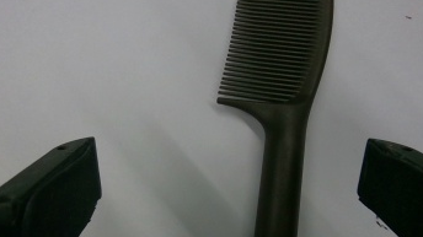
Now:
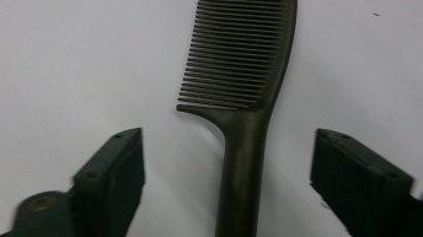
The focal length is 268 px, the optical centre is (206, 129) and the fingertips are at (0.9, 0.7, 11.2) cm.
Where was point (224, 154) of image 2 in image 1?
[264, 146]
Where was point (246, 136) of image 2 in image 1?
[287, 129]
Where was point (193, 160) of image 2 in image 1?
[230, 152]
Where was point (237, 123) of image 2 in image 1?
[278, 116]
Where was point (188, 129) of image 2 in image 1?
[226, 122]
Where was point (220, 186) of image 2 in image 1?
[260, 180]
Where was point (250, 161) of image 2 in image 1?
[291, 153]
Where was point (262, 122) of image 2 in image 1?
[302, 115]
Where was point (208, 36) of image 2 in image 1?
[247, 33]
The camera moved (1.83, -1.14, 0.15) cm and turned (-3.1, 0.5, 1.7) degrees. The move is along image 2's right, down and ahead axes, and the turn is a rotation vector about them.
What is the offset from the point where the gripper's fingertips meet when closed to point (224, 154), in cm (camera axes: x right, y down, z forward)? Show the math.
In image 1: (264, 146)
Lens distortion: small
Corrected for the turn = (264, 146) rotated by (3.1, -0.5, -1.7) degrees = (262, 130)
Disparity in x = 262 − 224 = 38 px
Pixels from centre = 262 − 206 = 56 px
Depth = (focal length × move right − pixels from centre × move ahead) ÷ disparity = (268 × 1.83 − 56 × 0.15) ÷ 38 = (490.44 − 8.4) ÷ 38 = 482.04 ÷ 38 = 12.7 cm
Right of the camera = (x − centre x) × depth ÷ focal length = (224 − 206) × 12.7 ÷ 268 = 0.9 cm
Down from the camera = (y − centre y) × depth ÷ focal length = (154 − 129) × 12.7 ÷ 268 = 1.2 cm
From the fingertips = (right, down, depth) − fingertips = (0.9, 1.2, 12.7) − (0.9, 0.7, 11.2) = (0.0, 0.5, 1.5) cm
Between the fingers? maybe
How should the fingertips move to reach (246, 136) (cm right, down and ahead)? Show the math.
In image 1: (287, 129)
Lens distortion: small
Corrected for the turn = (287, 129) rotated by (3.1, -0.5, -1.7) degrees = (284, 112)
Disparity in x = 284 − 246 = 38 px
Pixels from centre = 284 − 206 = 78 px
Depth = (focal length × move right − pixels from centre × move ahead) ÷ disparity = (268 × 1.83 − 78 × 0.15) ÷ 38 = (490.44 − 11.7) ÷ 38 = 478.74 ÷ 38 = 12.6 cm
Right of the camera = (x − centre x) × depth ÷ focal length = (246 − 206) × 12.6 ÷ 268 = 1.9 cm
Down from the camera = (y − centre y) × depth ÷ focal length = (136 − 129) × 12.6 ÷ 268 = 0.3 cm
From the fingertips = (right, down, depth) − fingertips = (1.9, 0.3, 12.6) − (0.9, 0.7, 11.2) = (1.0, -0.4, 1.4) cm
Between the fingers? maybe
